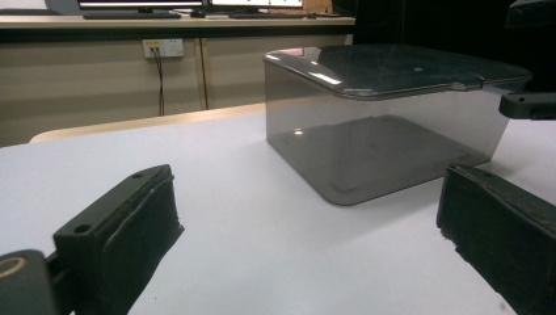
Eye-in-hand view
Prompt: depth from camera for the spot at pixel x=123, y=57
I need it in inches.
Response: About 49.0 inches.

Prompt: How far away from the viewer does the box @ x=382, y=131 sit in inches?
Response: About 8.6 inches.

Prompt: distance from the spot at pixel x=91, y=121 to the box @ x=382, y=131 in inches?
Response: About 57.1 inches.

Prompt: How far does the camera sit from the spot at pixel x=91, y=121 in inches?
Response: About 51.5 inches.

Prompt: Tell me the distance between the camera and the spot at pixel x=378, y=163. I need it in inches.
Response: About 9.3 inches.

